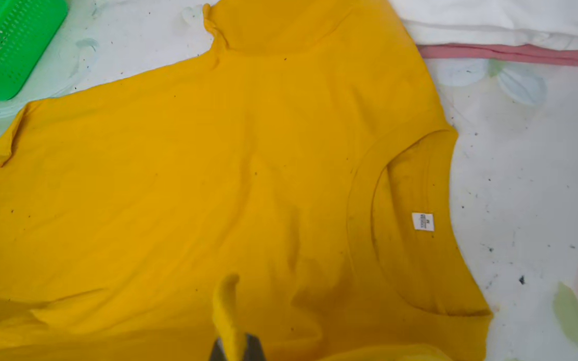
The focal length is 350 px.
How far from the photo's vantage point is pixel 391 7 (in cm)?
34.7

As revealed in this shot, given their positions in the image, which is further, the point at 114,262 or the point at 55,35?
the point at 55,35

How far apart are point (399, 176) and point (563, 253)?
121mm

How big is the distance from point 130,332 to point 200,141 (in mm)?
200

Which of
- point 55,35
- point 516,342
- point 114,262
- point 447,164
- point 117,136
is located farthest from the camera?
point 55,35

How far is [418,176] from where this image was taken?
0.331m

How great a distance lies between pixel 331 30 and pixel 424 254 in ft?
0.751

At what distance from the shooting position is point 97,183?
408 mm

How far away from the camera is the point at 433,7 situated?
0.337 meters

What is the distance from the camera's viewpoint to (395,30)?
34.3 cm

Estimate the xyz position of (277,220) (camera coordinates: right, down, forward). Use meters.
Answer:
(-0.014, 0.036, 0.345)

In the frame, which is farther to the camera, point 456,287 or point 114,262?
point 114,262

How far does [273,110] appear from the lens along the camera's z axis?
1.259 feet

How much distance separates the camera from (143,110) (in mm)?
427

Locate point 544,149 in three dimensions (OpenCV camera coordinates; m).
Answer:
(0.204, -0.026, 0.319)

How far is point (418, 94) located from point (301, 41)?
142 mm

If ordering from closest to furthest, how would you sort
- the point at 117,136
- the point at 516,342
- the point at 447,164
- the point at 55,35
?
the point at 516,342
the point at 447,164
the point at 117,136
the point at 55,35

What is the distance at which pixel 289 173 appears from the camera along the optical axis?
1.171 ft

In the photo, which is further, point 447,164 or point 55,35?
point 55,35

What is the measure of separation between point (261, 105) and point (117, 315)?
25.9 centimetres

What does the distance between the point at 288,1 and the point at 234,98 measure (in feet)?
0.453

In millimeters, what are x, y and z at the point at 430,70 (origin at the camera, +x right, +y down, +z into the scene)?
(135, -102, 362)

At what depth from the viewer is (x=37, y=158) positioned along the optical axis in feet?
1.462
